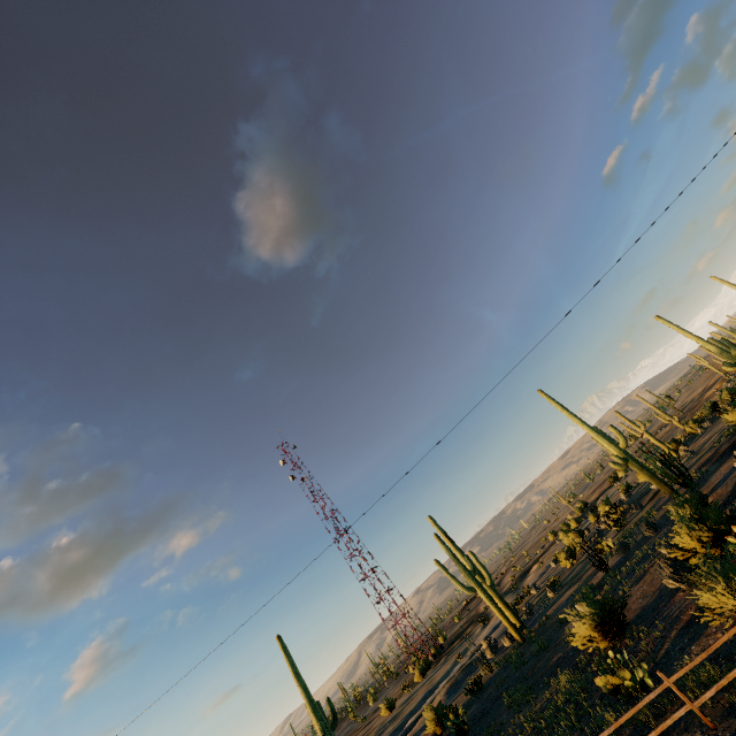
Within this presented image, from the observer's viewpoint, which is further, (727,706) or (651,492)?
(651,492)

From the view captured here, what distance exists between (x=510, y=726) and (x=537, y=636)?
8.96 meters

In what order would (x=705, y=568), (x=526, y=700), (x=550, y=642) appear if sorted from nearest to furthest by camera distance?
(x=705, y=568)
(x=526, y=700)
(x=550, y=642)

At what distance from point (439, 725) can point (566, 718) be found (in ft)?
43.3

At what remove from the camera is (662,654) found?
411 inches

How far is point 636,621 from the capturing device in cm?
1362

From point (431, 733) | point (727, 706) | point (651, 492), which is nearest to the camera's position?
point (727, 706)

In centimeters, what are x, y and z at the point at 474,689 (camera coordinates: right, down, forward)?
(645, 1950, 2233)

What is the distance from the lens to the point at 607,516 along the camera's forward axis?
41.2 meters

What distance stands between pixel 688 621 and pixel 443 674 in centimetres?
4326

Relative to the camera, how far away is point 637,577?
57.6 feet

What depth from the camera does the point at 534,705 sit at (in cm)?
1430

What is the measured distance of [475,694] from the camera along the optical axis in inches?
867

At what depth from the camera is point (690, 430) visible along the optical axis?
44812 mm

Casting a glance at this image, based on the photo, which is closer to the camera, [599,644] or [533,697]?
[599,644]

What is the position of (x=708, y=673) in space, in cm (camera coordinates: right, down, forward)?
(695, 622, 750)

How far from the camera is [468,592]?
25031 mm

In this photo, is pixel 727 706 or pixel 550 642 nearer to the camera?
pixel 727 706

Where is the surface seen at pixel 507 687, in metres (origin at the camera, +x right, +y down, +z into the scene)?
(7.20, 16.45, 18.97)

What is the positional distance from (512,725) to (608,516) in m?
33.5

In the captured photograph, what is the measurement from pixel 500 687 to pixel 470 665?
13876mm

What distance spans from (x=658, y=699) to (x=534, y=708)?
7.34 meters

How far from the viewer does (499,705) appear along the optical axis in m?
17.6
